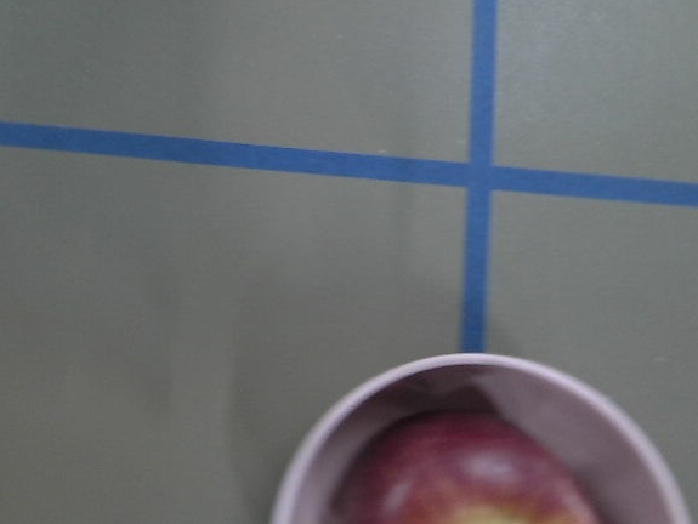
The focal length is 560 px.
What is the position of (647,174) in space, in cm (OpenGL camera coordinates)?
(12.5, 3.7, -23.9)

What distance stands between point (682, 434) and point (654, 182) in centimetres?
10.4

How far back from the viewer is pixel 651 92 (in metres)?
0.241

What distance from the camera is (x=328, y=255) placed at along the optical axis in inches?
9.14

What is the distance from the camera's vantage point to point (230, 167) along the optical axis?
235mm

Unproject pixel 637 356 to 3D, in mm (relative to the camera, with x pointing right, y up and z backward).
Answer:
(118, -38, -232)

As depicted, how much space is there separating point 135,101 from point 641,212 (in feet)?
0.714

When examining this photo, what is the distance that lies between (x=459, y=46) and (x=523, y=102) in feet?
0.119

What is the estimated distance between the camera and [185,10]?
24.1 cm

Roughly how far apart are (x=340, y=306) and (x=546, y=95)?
0.125m

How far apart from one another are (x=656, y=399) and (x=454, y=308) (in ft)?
0.294

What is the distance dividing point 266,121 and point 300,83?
22 millimetres

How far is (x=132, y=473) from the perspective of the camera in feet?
0.736

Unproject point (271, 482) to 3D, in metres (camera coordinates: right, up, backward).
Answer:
(-0.031, -0.088, -0.224)

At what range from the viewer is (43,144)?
0.236m

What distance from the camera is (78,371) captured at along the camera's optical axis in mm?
227

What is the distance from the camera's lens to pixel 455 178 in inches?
9.27

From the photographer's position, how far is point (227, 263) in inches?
9.11
